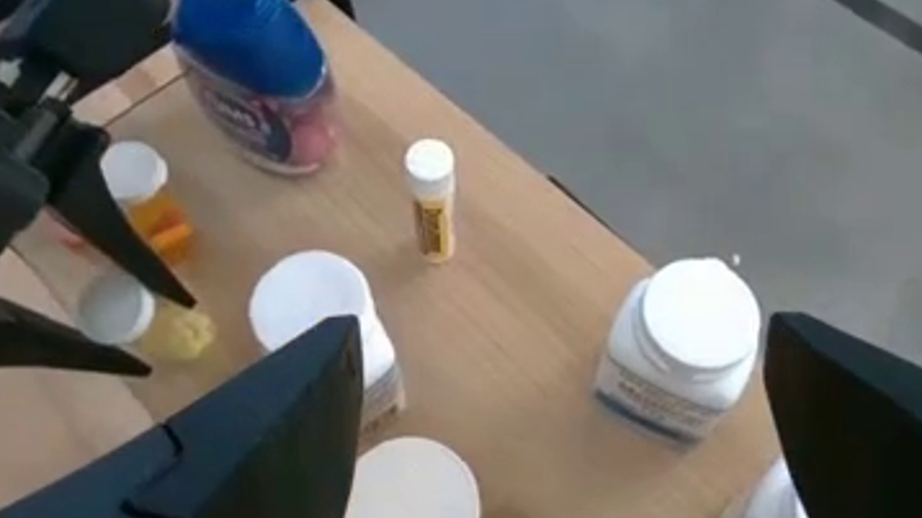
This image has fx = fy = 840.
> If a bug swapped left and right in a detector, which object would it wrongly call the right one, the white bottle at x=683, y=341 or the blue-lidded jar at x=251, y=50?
The blue-lidded jar.
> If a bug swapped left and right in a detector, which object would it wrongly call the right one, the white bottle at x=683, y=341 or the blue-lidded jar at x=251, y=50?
The blue-lidded jar.
